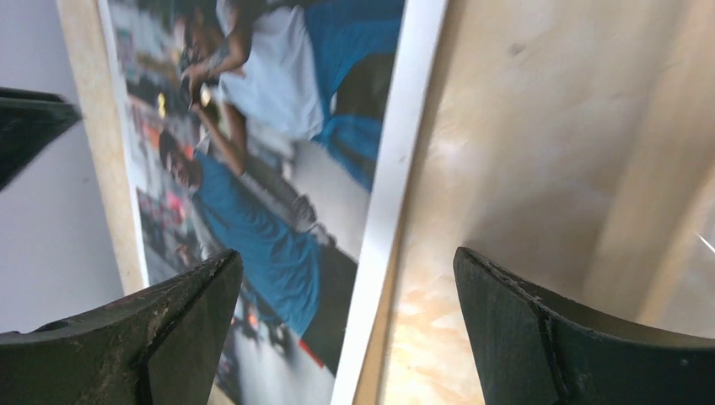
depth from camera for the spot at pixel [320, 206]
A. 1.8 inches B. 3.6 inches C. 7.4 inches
C
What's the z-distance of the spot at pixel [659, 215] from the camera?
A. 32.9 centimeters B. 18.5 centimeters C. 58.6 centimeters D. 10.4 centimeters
D
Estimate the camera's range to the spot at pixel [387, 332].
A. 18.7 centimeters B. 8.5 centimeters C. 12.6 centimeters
A
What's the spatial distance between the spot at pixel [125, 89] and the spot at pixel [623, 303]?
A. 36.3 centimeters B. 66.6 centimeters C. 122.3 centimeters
A
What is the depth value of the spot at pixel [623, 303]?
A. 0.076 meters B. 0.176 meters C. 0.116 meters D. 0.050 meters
C
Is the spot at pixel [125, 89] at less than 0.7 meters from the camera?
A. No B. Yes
B
